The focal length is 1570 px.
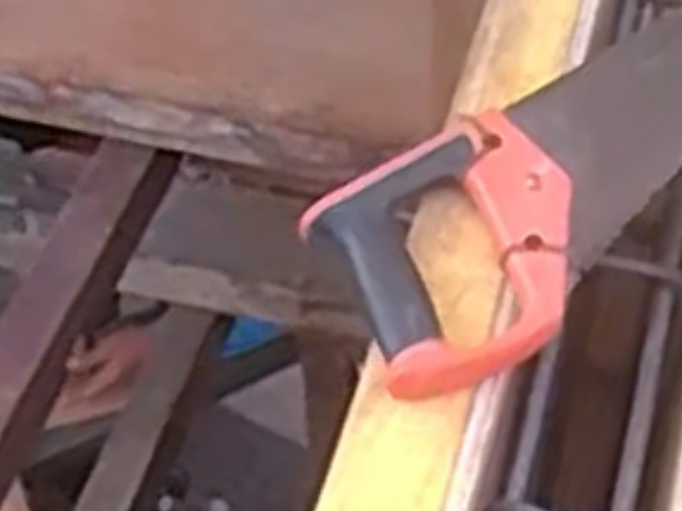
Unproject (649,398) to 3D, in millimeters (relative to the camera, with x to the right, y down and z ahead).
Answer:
(159, 74, 804)

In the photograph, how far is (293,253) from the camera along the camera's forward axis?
1.511 metres

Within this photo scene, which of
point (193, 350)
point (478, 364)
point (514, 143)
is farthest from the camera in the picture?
point (193, 350)

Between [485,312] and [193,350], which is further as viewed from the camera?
[193,350]

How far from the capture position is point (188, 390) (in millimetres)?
1547

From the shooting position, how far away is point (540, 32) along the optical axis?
0.874m

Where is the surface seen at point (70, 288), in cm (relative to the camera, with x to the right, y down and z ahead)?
(-21.3, 2.6, 127.2)

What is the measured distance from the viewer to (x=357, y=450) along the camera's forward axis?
2.412 ft

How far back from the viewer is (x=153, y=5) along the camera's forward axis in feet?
4.174

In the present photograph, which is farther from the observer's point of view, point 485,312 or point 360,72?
point 360,72

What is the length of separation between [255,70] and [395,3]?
16.7 centimetres

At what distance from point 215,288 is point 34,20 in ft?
1.141

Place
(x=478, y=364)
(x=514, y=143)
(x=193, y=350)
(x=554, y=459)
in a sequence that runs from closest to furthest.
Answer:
(x=478, y=364)
(x=514, y=143)
(x=554, y=459)
(x=193, y=350)

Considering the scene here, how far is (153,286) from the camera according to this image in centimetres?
154.9

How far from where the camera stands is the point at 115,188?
1317 mm

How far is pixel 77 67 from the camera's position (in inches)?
52.81

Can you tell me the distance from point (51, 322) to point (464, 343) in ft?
1.915

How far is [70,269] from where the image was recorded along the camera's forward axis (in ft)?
4.163

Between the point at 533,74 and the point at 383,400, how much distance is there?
0.732 ft

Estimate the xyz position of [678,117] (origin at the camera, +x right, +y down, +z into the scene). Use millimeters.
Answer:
(183, -75, 843)

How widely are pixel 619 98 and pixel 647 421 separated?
0.182 meters

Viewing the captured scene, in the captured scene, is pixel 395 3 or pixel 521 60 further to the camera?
pixel 395 3
